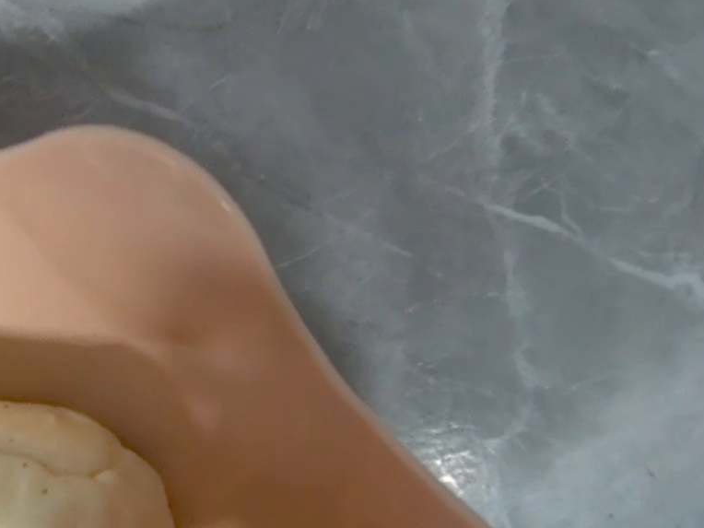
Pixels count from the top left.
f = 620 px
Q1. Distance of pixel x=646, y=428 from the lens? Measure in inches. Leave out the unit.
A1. 7.1

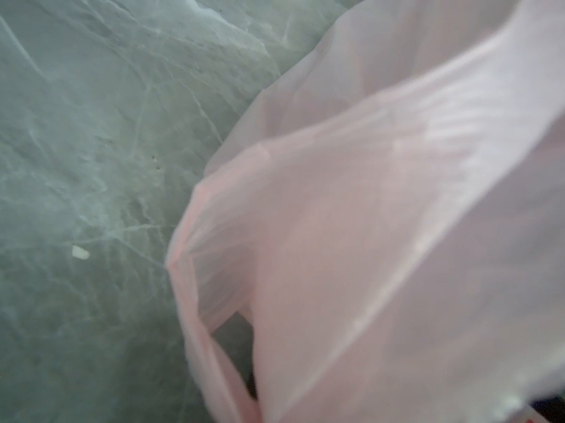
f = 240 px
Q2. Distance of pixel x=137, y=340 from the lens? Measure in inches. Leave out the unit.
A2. 3.3

